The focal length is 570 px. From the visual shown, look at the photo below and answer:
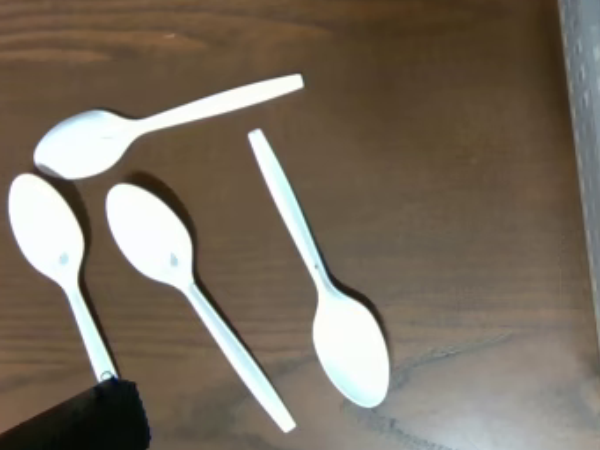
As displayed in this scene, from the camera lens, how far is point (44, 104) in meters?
0.37

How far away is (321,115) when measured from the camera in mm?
332

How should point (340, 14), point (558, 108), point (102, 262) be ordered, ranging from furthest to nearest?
point (102, 262), point (340, 14), point (558, 108)

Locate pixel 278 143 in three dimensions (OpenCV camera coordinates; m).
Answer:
(-0.011, -0.047, 0.337)

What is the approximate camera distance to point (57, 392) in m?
0.37

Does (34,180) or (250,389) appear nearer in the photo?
(250,389)

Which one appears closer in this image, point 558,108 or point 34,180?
point 558,108

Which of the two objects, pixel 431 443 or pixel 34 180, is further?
pixel 34 180

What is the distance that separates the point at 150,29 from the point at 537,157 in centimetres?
24.0

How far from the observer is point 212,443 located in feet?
1.13

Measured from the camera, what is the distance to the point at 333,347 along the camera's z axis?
31.9 cm

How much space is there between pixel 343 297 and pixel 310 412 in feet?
0.22

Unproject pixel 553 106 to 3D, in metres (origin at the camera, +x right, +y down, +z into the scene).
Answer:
(0.142, -0.067, 0.301)

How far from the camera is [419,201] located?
12.51 inches

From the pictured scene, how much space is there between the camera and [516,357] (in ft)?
1.00

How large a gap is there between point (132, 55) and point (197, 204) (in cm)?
9.9

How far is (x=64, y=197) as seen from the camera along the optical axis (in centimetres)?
36.7

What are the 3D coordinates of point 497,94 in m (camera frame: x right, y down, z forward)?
(0.111, -0.074, 0.308)

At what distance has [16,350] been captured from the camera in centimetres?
37.3

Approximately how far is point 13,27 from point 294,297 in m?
0.24

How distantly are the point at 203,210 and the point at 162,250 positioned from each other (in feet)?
0.10

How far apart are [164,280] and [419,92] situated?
181mm

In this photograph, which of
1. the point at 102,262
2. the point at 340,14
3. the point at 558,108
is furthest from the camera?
the point at 102,262
